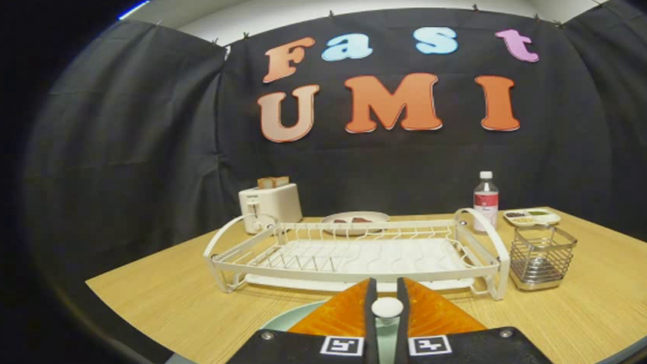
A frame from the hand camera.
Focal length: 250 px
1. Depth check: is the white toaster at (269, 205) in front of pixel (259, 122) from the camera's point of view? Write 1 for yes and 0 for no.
1
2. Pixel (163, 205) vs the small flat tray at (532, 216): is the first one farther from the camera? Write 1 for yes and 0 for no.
1
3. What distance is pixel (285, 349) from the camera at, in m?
About 0.064 metres
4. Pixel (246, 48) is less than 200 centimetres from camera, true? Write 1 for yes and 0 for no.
1
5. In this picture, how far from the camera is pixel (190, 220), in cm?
About 98.7 centimetres
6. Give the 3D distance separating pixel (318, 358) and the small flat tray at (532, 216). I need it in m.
About 0.759 metres
